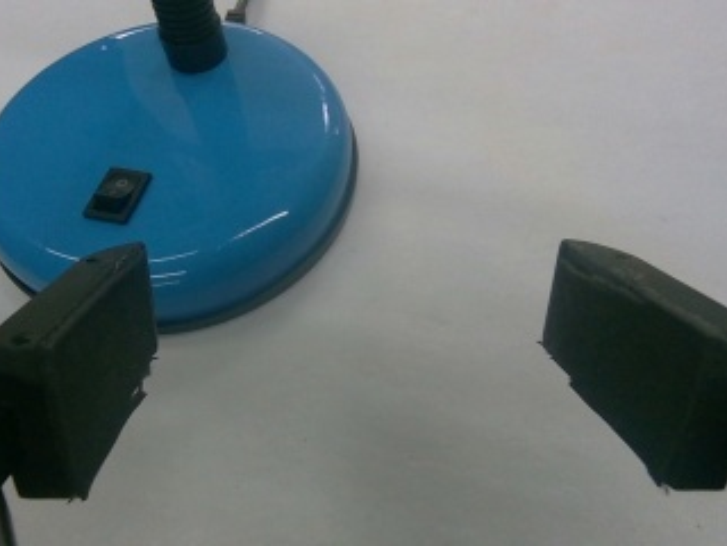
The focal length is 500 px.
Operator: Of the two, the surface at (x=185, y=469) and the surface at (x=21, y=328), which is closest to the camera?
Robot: the surface at (x=21, y=328)
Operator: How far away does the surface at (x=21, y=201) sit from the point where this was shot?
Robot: 15.1 centimetres
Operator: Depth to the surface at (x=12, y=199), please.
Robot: 15.2 centimetres
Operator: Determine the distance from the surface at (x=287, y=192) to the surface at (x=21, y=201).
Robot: 8.8 centimetres
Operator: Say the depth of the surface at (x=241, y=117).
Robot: 17.4 centimetres
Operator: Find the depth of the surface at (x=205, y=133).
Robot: 16.9 centimetres
